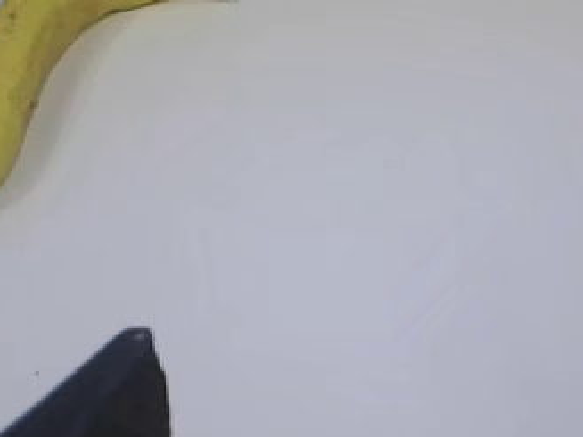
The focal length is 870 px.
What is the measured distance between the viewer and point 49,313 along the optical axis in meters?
0.389

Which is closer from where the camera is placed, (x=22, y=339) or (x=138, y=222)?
(x=22, y=339)

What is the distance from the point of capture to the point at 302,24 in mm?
498

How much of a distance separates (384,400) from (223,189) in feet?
0.429

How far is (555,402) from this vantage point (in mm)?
358

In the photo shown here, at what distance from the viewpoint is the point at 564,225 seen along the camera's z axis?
41.1 centimetres

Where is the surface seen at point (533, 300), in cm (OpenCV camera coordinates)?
(10.9, 3.7, 38.7)

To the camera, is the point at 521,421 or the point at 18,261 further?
the point at 18,261

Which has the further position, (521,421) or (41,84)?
(41,84)

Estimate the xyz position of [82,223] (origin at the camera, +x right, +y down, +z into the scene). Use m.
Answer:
(-0.095, 0.002, 0.416)

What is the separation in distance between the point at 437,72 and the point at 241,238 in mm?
151

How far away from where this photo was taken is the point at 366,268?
0.399 m

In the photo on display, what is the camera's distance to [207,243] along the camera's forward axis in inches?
16.07

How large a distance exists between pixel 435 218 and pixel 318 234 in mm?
57

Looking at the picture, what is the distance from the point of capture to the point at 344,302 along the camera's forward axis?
38.8cm

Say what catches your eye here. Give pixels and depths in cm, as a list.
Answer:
- banana [36,47]: 44.5 cm

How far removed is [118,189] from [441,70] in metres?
0.183

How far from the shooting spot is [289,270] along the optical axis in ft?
1.309
